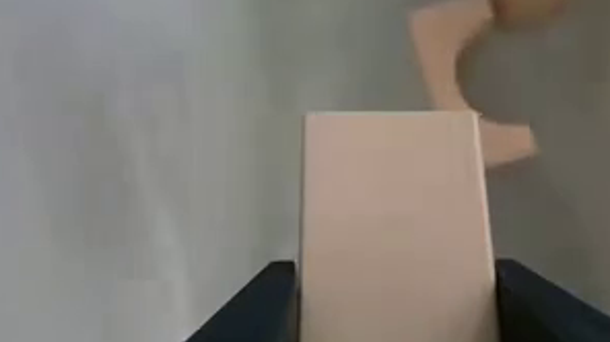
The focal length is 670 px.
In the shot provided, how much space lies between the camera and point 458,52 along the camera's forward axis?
0.836 feet

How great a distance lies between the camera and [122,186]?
28.3 cm

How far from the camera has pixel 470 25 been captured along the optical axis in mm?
250

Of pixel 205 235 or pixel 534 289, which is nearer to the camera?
pixel 534 289

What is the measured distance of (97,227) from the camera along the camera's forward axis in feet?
0.93

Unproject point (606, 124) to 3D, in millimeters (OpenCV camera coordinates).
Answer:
(104, -16, 227)

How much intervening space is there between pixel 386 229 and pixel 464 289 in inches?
0.57

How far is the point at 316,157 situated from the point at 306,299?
23 mm

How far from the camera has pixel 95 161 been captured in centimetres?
28.6

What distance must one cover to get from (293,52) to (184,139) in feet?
0.19

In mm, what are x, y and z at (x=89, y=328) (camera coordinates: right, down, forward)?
(-88, 64, 279)

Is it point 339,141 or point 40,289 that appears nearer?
point 339,141

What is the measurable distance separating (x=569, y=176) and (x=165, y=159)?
6.30 inches

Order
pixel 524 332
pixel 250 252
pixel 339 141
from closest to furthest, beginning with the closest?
pixel 524 332, pixel 339 141, pixel 250 252

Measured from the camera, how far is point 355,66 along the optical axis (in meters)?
0.27

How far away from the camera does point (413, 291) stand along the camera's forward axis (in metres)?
0.10

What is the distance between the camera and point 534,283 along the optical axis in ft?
0.32

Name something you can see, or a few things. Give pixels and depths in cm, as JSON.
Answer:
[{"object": "tan block", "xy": [392, 310], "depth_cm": 9.7}]
